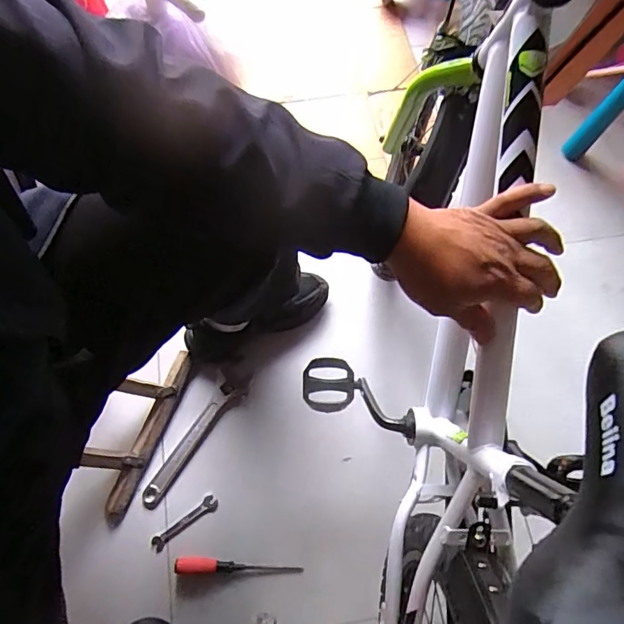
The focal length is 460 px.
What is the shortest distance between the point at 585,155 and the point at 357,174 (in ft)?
3.111

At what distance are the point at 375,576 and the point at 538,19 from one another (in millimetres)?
756

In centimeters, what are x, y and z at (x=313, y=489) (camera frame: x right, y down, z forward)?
(0.2, 31.0, 80.3)

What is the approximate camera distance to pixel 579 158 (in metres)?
1.067

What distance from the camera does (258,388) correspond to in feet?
2.783

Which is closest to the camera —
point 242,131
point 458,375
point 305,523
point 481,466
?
point 242,131

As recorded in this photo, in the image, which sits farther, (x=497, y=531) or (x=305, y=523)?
(x=305, y=523)

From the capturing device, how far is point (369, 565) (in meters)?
0.742

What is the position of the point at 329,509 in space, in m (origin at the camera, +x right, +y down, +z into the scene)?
(0.029, 0.338, 0.787)

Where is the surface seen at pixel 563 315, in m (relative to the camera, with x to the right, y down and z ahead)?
(0.498, 0.008, 0.912)

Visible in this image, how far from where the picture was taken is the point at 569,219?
0.980 meters

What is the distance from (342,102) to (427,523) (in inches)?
36.53

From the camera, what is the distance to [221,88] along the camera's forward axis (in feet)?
1.087

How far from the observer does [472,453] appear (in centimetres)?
42.6

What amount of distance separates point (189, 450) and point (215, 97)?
2.111ft

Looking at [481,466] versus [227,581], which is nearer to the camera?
[481,466]

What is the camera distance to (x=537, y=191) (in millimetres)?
386

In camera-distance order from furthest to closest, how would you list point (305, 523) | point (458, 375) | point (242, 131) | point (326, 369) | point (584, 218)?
point (584, 218), point (305, 523), point (326, 369), point (458, 375), point (242, 131)

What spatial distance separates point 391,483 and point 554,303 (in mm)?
486

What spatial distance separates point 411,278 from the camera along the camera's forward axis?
0.381 metres

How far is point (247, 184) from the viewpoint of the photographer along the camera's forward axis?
0.347 metres

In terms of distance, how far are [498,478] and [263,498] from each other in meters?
0.525

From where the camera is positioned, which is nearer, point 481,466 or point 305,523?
point 481,466
